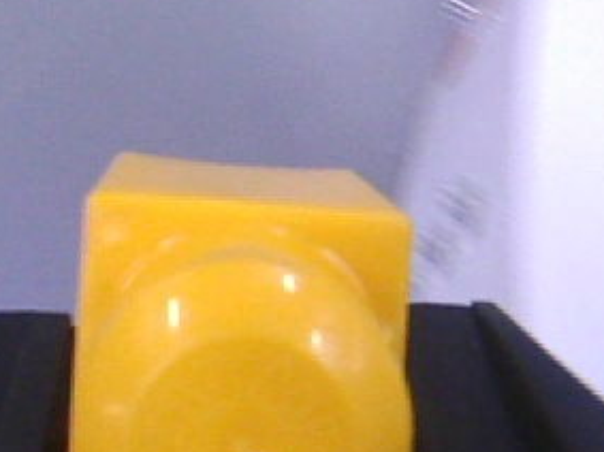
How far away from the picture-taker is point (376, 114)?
1.30m

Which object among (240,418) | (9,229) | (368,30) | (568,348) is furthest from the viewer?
(368,30)

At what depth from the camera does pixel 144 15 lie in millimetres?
1289

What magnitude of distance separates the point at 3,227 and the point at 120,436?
44.07 inches

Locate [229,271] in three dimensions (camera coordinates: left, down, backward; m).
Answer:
(0.007, 0.004, -0.103)

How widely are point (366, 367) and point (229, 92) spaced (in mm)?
1189

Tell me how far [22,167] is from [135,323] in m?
1.14

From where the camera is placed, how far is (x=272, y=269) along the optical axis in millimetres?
103

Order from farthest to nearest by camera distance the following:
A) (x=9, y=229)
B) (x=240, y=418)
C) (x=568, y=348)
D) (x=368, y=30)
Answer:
(x=368, y=30) → (x=9, y=229) → (x=568, y=348) → (x=240, y=418)

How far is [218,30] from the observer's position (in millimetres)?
1299

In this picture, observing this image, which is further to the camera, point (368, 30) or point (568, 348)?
point (368, 30)

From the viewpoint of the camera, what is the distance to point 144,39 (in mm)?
1278

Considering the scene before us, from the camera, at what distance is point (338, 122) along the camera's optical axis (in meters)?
1.29

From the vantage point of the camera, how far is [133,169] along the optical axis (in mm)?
122

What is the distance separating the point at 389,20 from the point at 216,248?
4.187ft

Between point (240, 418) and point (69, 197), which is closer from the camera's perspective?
point (240, 418)

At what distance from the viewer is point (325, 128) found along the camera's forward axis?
1281mm

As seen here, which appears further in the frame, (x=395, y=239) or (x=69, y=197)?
(x=69, y=197)

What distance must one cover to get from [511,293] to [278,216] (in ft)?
1.00

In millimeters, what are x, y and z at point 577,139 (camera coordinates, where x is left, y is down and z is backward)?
(-106, -34, -421)

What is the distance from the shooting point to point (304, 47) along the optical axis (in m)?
1.31

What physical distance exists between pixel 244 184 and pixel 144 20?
1208mm

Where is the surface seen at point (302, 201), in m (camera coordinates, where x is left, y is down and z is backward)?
(0.000, -0.003, -0.113)
